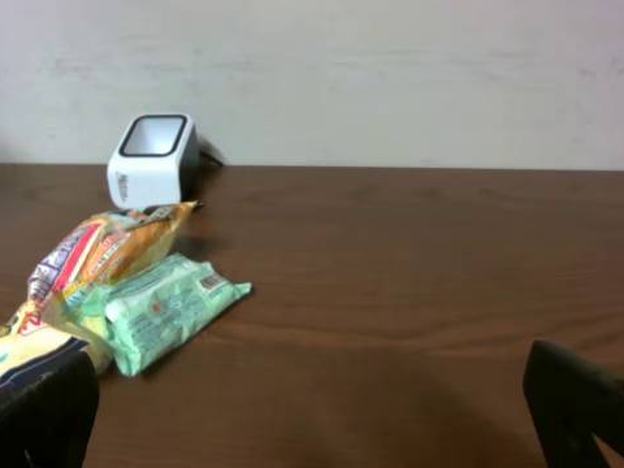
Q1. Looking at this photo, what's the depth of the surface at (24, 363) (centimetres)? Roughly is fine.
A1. Roughly 26 cm.

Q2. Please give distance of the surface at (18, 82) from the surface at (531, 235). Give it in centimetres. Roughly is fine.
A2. Roughly 69 cm in a straight line.

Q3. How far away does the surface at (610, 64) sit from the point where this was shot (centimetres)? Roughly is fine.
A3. I'd estimate 52 cm.

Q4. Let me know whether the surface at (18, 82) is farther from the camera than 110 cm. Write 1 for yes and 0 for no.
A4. 0

